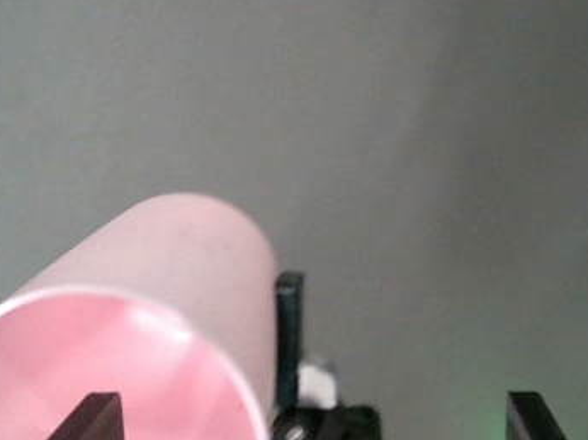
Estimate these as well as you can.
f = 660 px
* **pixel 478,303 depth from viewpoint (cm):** 65.0
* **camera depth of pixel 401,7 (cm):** 50.2
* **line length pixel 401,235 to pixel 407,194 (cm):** 4.3
